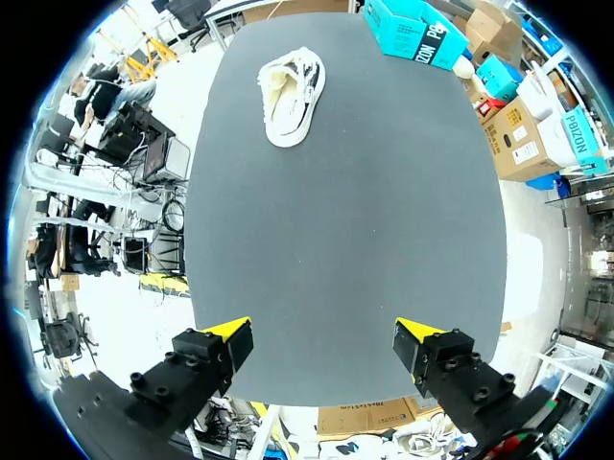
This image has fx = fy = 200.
Comparing the spot at column 340, row 410 with the spot at column 245, row 116, the object at greater depth is the spot at column 340, row 410.
The spot at column 267, row 325 appears at a camera distance of 326 mm.
Seen from the camera, the spot at column 457, row 241 lies at a depth of 323 mm.
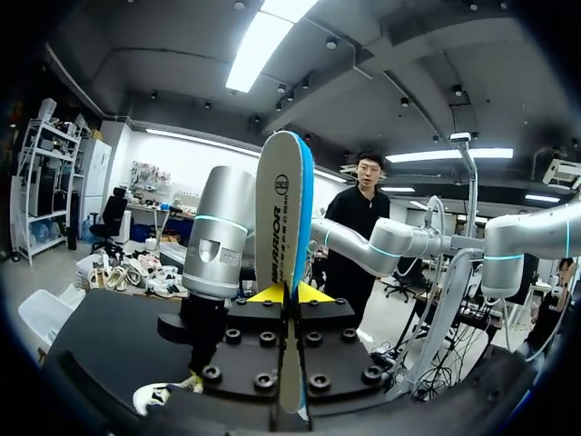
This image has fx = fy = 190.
Comparing the spot at column 388, row 296 with the spot at column 437, row 162, the object at greater depth is the spot at column 437, row 162.
The spot at column 332, row 186 appears at a camera distance of 6110 mm.
Seen from the camera, the spot at column 363, row 197 lies at a depth of 1176 mm.
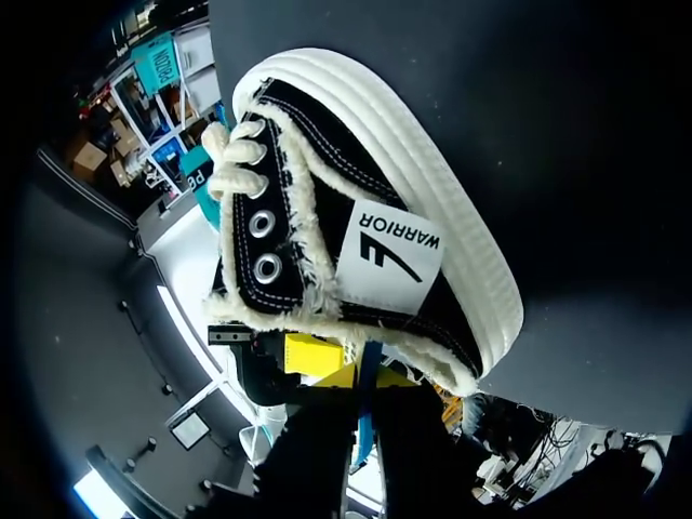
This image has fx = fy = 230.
Comparing the spot at column 269, row 314 with the spot at column 203, row 396, the object at greater depth is the spot at column 203, row 396.
The spot at column 473, row 112 appears at a camera distance of 62 mm.
Seen from the camera, the spot at column 314, row 329 lies at a depth of 80 mm.
